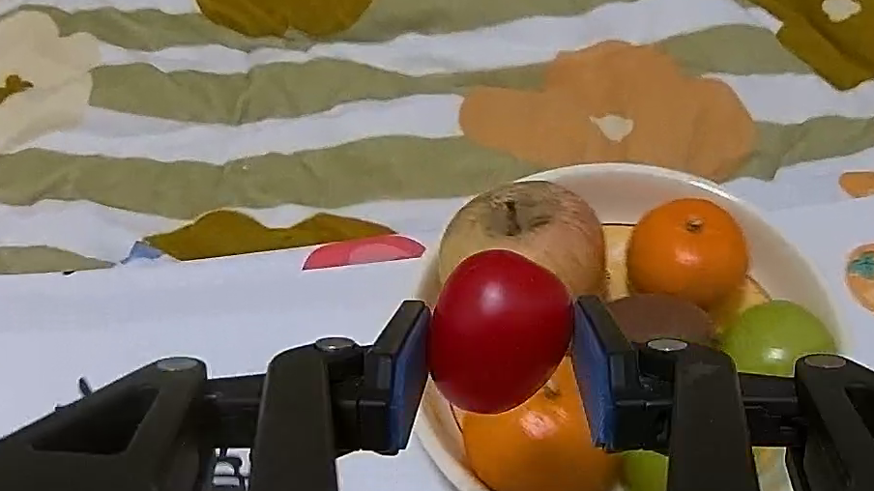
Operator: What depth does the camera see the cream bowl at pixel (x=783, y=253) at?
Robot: ~33.2 centimetres.
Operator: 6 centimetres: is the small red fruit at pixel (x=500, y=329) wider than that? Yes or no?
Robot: No.
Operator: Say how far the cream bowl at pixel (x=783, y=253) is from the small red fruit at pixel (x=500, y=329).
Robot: ~23.8 centimetres.
